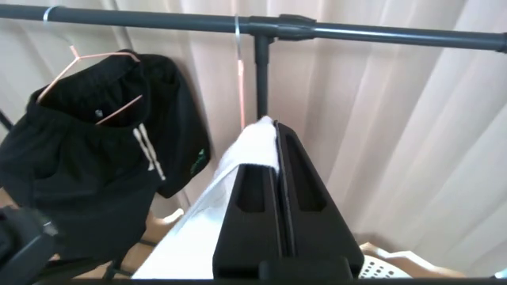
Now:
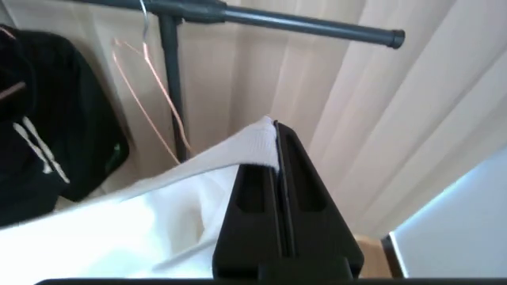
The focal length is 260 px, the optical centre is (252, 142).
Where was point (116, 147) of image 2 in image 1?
[201, 152]
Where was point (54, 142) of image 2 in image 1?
[157, 144]
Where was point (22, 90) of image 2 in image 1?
[139, 101]
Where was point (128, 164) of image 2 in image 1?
[208, 168]
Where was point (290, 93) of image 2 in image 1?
[370, 104]
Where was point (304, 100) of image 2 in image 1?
[386, 110]
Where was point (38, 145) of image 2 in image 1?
[147, 146]
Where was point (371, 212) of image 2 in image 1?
[466, 241]
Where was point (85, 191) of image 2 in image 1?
[174, 189]
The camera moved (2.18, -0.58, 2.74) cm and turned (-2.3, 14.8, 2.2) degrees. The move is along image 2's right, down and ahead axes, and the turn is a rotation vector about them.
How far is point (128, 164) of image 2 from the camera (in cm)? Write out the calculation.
In image 1: (208, 168)
Lens distortion: small
Without the rotation = (208, 168) rotated by (2.3, -14.8, -2.2) degrees = (135, 162)
Parallax in x = 135 - 128 = 7 px, too small to triangulate
Depth ≈ 96.2 cm
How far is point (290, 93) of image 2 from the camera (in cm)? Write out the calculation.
In image 1: (370, 104)
Lens distortion: small
Without the rotation = (370, 104) rotated by (2.3, -14.8, -2.2) degrees = (295, 94)
Parallax in x = 295 - 290 = 5 px, too small to triangulate
Depth ≈ 75.4 cm
